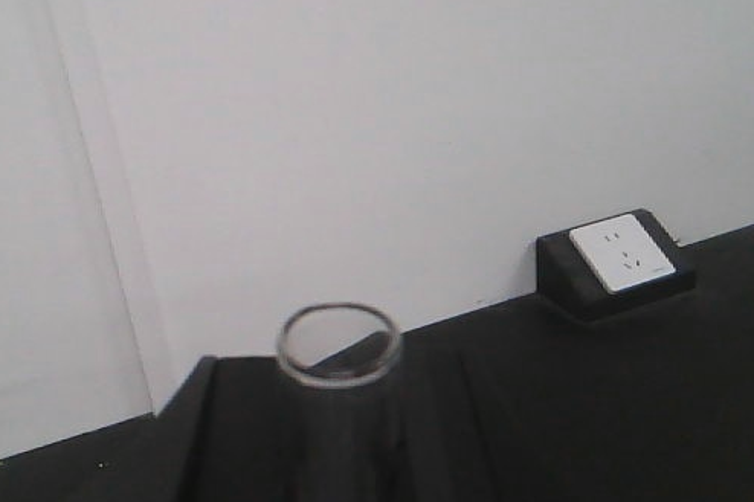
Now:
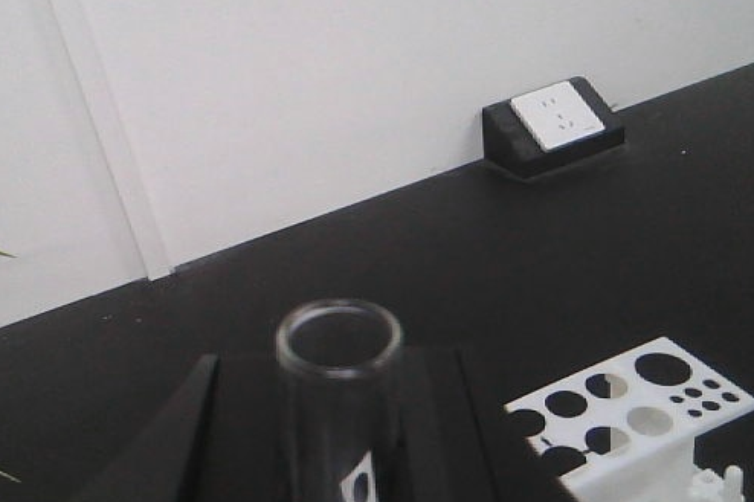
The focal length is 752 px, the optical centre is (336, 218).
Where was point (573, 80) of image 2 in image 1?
[636, 212]
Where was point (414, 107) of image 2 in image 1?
[463, 234]
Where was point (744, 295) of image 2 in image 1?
out of view
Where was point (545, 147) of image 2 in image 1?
[609, 287]
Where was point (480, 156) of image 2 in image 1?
[532, 290]
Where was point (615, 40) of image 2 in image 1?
[683, 172]
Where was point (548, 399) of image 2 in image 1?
out of view
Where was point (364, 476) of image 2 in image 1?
moved
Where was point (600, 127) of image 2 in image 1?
[670, 269]
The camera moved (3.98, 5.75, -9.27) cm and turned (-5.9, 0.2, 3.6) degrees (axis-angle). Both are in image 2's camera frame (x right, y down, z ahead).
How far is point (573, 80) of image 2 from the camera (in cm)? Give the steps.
Same point in image 1: (636, 212)
Lens distortion: small
Without the rotation = (636, 212) rotated by (5.9, -0.2, -3.6) degrees = (632, 115)
Disparity in x = 632 - 573 = 59 px
Pixels from centre = 632 - 336 = 296 px
Depth = (focal length * move right - pixels from centre * move ahead) / disparity = (752 * 3.98 - 296 * (-9.27)) / 59 = (2992.96 - (-2743.92)) / 59 = 5736.88 / 59 = 97.2 cm
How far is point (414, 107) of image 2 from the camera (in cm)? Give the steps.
Same point in image 1: (463, 234)
Lens distortion: small
Without the rotation = (463, 234) rotated by (5.9, -0.2, -3.6) degrees = (459, 149)
Disparity in x = 459 - 414 = 45 px
Pixels from centre = 459 - 336 = 123 px
Depth = (focal length * move right - pixels from centre * move ahead) / disparity = (752 * 3.98 - 123 * (-9.27)) / 45 = (2992.96 - (-1140.21)) / 45 = 4133.17 / 45 = 91.8 cm
